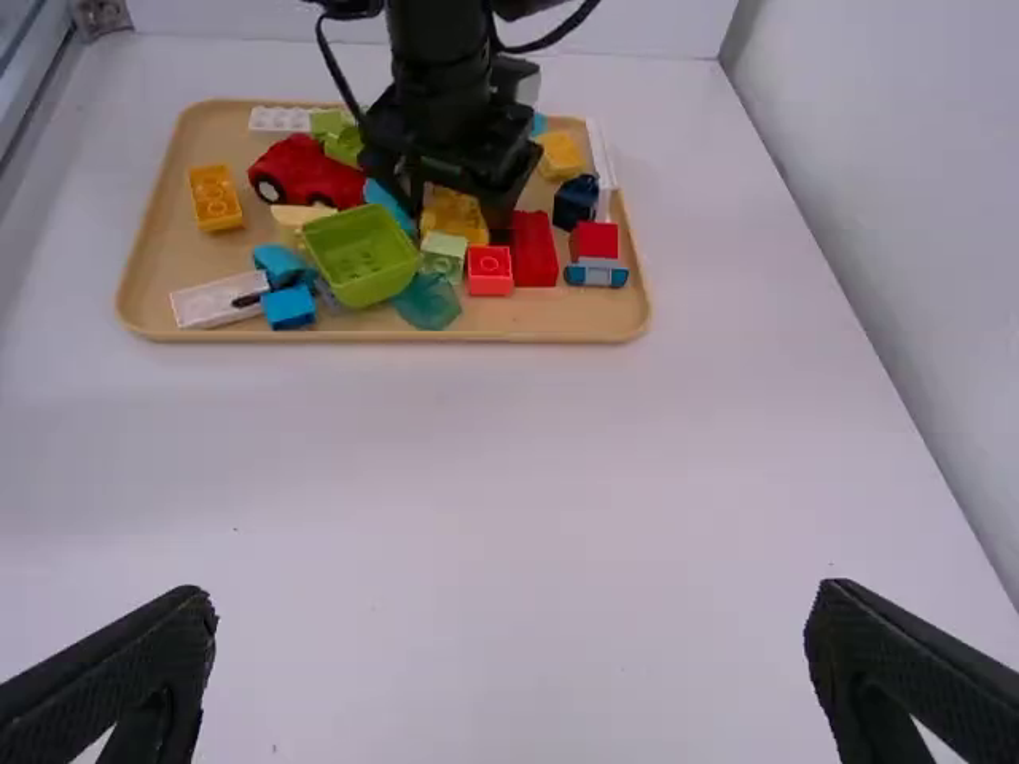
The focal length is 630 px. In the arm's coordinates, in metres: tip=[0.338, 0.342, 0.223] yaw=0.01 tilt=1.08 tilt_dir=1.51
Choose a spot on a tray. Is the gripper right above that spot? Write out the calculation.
Tray: at (558, 323)
Spot straight below the gripper: below the picture
Offset right in the picture ≈ 0.065 m
Offset up in the picture ≈ 0.285 m
Picture right, in the arm's axes = (cos(yaw), sin(yaw)) = (cos(0.01), sin(0.01)) = (1.000, 0.010)
Picture up, in the arm's axes = (-sin(yaw), cos(yaw)) = (-0.010, 1.000)
Move = offset right * picture right + offset up * picture up = 0.065 * (1.000, 0.010) + 0.285 * (-0.010, 1.000) = (0.062, 0.286) m
Target = tip + move = (0.338, 0.342) + (0.062, 0.286) = (0.400, 0.628) m
Distance to move = sqrt(0.062^2 + 0.286^2) = 0.293 m
Lined up (within 0.02 m)? 0.293 >= 0.02, so no
